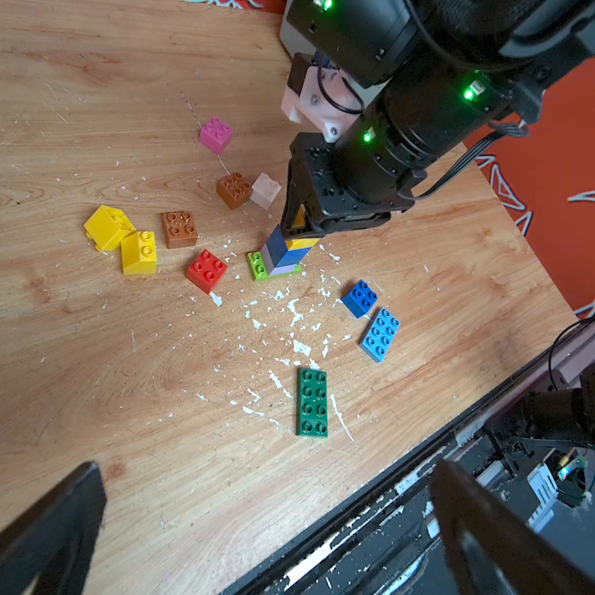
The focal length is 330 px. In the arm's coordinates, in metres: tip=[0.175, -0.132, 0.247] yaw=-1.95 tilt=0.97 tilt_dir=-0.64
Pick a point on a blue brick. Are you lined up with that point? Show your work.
Blue brick: pixel (383, 331)
Spot straight below the gripper: (171, 465)
Gap right in the image ≈ 0.242 m
Gap up in the image ≈ 0.141 m
Image right, in the arm's axes = (cos(yaw), sin(yaw)) = (cos(-1.95), sin(-1.95)) = (-0.370, -0.929)
Image up, in the arm's axes = (-sin(yaw), cos(yaw)) = (0.929, -0.370)
Move = gap right * image right + gap up * image up = 0.242 * (-0.370, -0.929) + 0.141 * (0.929, -0.370) = (0.041, -0.277) m
Goal = tip + move = (0.175, -0.132) + (0.041, -0.277) = (0.216, -0.409) m
Length of the move = sqrt(0.041^2 + (-0.277)^2) = 0.280 m
Lined up (within 0.02 m)? 0.280 >= 0.02, so no
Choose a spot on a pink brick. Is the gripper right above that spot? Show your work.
Pink brick: pixel (214, 133)
Spot straight below the gripper: (171, 465)
Gap right in the image ≈ 0.009 m
Gap up in the image ≈ 0.362 m
Image right, in the arm's axes = (cos(yaw), sin(yaw)) = (cos(-1.95), sin(-1.95)) = (-0.370, -0.929)
Image up, in the arm's axes = (-sin(yaw), cos(yaw)) = (0.929, -0.370)
Move = gap right * image right + gap up * image up = 0.009 * (-0.370, -0.929) + 0.362 * (0.929, -0.370) = (0.333, -0.142) m
Goal = tip + move = (0.175, -0.132) + (0.333, -0.142) = (0.508, -0.274) m
Length of the move = sqrt(0.333^2 + (-0.142)^2) = 0.362 m
Lined up (within 0.02 m)? 0.362 >= 0.02, so no
